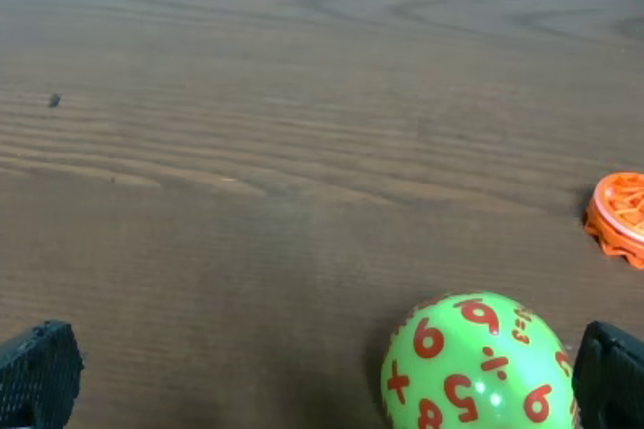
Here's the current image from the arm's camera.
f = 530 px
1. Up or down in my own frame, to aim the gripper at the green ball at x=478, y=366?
Shift down.
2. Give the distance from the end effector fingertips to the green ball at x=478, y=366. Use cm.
The gap is 8.4 centimetres.
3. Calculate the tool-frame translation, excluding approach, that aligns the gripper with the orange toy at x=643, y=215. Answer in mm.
You'd move 166 millimetres right and 68 millimetres down.
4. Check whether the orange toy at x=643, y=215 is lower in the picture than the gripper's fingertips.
No.
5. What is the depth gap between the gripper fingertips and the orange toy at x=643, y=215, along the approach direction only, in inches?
6.2 inches or so.
